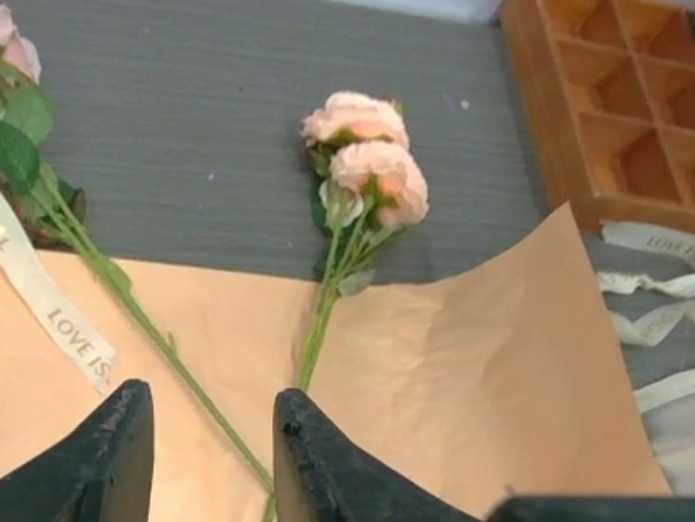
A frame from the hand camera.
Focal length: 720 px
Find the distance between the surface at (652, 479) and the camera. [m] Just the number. 0.345
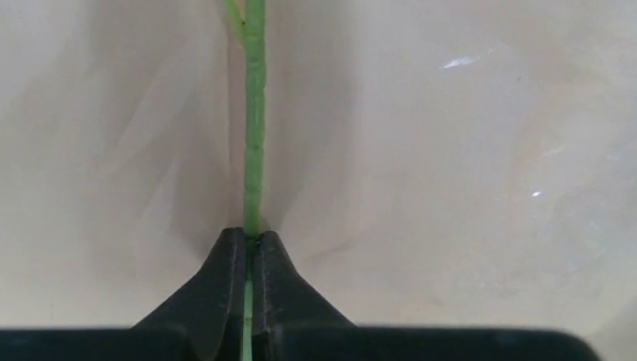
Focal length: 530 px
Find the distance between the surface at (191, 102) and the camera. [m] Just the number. 0.132
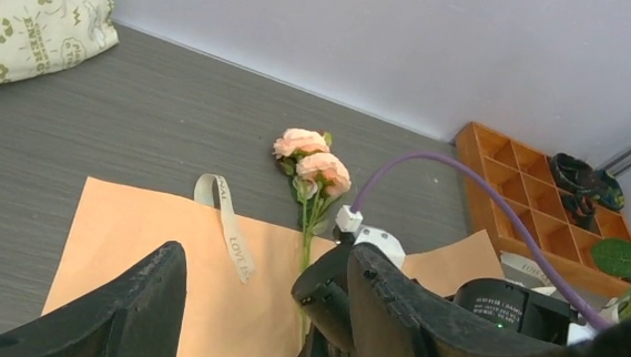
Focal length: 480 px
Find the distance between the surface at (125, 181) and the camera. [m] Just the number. 0.542
